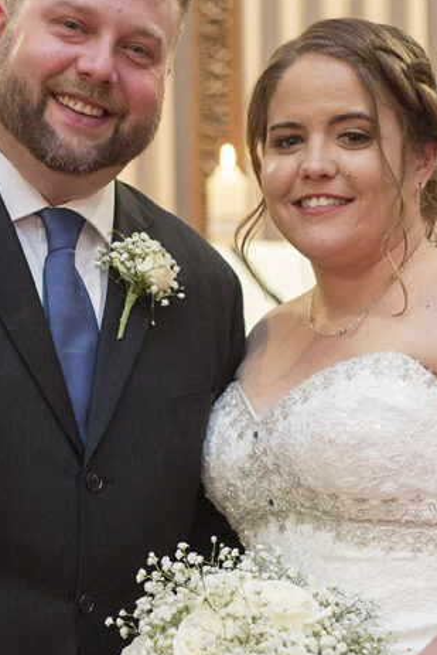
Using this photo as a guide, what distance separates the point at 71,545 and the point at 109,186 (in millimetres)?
645

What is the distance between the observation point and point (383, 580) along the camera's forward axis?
1.99m

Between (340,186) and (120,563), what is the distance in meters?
0.69

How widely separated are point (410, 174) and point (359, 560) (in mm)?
645

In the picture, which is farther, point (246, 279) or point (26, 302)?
point (246, 279)

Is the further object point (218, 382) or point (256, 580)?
point (218, 382)

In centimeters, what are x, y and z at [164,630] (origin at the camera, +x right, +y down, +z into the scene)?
(-7, 40, 176)

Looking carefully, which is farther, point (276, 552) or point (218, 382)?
point (218, 382)

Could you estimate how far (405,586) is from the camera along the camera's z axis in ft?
6.50

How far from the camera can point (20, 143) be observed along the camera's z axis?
2.06 metres

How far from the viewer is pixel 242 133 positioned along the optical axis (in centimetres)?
482

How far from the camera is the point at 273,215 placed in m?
2.24

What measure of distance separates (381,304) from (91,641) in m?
0.73

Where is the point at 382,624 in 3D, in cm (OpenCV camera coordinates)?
(24, 44, 195)

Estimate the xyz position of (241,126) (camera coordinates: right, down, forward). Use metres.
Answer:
(0.08, -0.70, 4.82)

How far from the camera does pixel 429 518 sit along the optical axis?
2.00 meters

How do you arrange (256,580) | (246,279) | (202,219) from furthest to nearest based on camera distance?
(202,219) > (246,279) > (256,580)

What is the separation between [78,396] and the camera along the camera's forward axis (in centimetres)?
199

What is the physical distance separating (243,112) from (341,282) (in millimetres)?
2645

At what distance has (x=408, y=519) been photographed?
2.02m

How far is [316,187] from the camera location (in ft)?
7.11

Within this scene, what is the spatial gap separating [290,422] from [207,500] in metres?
0.29

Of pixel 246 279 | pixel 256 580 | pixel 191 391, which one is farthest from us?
pixel 246 279
